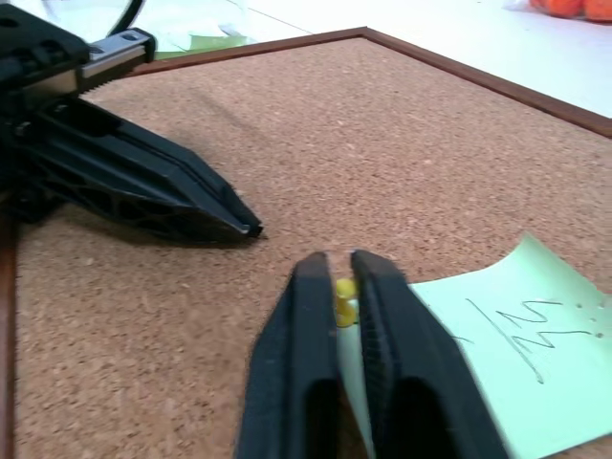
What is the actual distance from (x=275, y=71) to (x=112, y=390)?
22.0 centimetres

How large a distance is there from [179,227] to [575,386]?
116 mm

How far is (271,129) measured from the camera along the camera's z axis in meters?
0.19

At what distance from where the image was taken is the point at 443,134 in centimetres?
18.6

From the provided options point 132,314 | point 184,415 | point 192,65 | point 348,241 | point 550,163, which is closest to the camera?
point 184,415

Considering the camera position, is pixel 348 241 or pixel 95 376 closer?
pixel 95 376

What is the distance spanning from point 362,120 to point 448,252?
0.10 metres

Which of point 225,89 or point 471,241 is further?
point 225,89

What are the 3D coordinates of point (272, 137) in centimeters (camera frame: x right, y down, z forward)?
(-1.4, -4.5, 18.3)

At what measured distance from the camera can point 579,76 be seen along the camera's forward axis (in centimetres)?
27.5

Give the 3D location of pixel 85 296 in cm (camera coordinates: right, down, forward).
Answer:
(-6.3, 2.0, 11.1)

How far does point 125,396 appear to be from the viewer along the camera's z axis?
3.48 inches

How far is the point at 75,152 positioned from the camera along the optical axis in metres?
0.11

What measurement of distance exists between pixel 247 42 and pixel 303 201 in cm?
22.5

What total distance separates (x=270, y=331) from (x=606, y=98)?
0.958 ft

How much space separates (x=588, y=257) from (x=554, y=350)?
0.04 metres

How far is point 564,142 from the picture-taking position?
0.18 meters

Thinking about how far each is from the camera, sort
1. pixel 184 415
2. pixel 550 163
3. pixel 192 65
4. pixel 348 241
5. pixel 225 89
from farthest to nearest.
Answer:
pixel 192 65
pixel 225 89
pixel 550 163
pixel 348 241
pixel 184 415

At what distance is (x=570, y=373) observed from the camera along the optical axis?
0.09 meters

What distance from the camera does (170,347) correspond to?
98 mm

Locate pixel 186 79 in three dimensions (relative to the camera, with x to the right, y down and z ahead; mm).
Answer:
(-73, -97, 240)

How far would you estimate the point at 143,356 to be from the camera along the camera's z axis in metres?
0.10

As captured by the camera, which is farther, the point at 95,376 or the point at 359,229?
the point at 359,229
